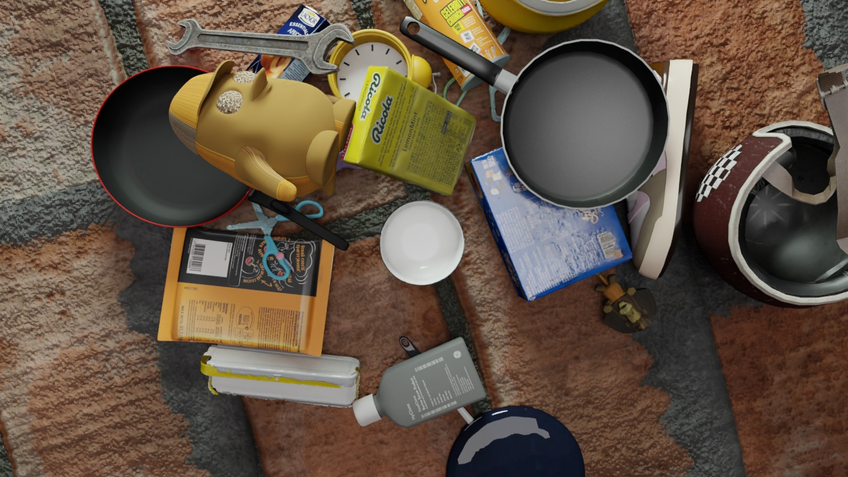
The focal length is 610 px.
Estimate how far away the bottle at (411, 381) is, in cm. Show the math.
Endpoints: (358, 423), (478, 374)
Actual size ≈ 17.7 cm
Apparent size = sqrt((478 - 358)^2 + (423 - 374)^2) = 130 px
Depth = focal length * actual size / apparent size = 610 * 17.7 / 130 = 83.1 cm
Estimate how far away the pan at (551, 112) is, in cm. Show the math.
Endpoints: (403, 34), (647, 63)
Actual size ≈ 30.3 cm
Apparent size = sqrt((647 - 403)^2 + (63 - 34)^2) = 246 px
Depth = focal length * actual size / apparent size = 610 * 30.3 / 246 = 75.1 cm
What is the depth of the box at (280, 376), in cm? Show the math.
Endpoints: (200, 369), (359, 383)
Actual size ≈ 21.5 cm
Apparent size = sqrt((359 - 200)^2 + (383 - 369)^2) = 160 px
Depth = focal length * actual size / apparent size = 610 * 21.5 / 160 = 82.0 cm
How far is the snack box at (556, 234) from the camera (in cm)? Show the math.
Endpoints: (497, 148), (557, 290)
Actual size ≈ 21.0 cm
Apparent size = sqrt((557 - 497)^2 + (290 - 148)^2) = 154 px
Depth = focal length * actual size / apparent size = 610 * 21.0 / 154 = 83.2 cm
